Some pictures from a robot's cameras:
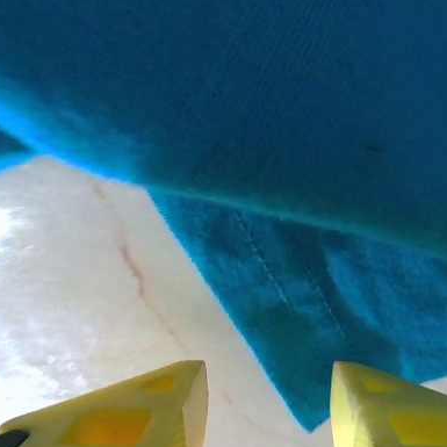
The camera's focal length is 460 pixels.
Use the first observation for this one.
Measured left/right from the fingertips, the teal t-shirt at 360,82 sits 1.3 cm right.
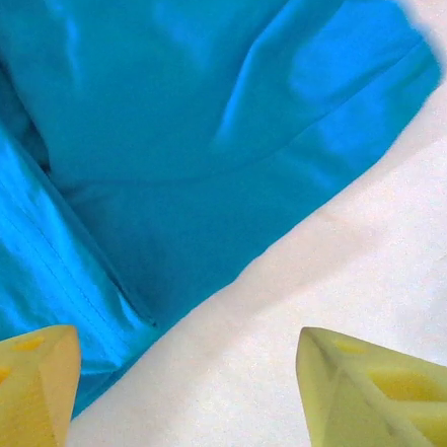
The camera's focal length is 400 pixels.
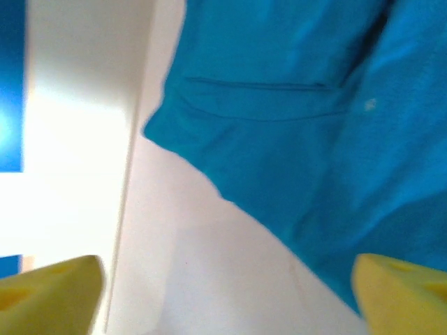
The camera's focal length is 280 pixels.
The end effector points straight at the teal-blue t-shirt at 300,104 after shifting 4.4 cm right and 3.5 cm up.
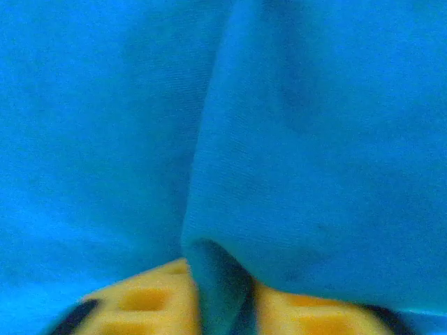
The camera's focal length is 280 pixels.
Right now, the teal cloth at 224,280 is 2.4 cm from the gripper tips.
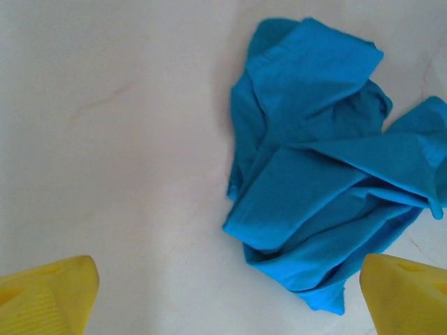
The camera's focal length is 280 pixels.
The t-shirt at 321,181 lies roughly 18.0 cm from the fingertips.
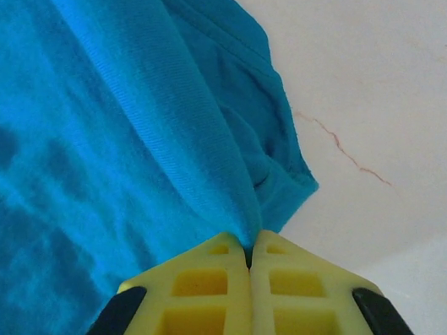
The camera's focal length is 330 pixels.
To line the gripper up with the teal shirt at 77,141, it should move 7.0 cm left and 0.9 cm up.
